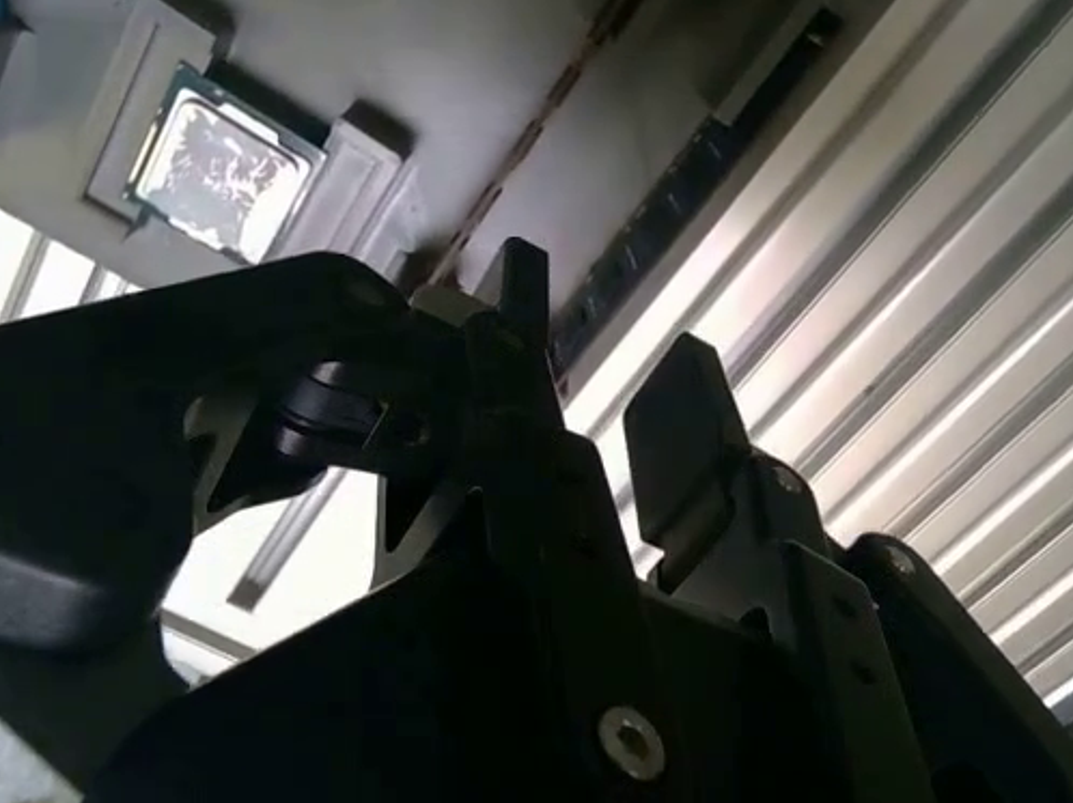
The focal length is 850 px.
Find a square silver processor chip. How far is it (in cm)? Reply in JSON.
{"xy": [220, 173], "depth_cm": 19.6}
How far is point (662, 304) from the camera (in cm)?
23.1
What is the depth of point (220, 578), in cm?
27.9
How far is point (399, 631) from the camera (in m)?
0.072
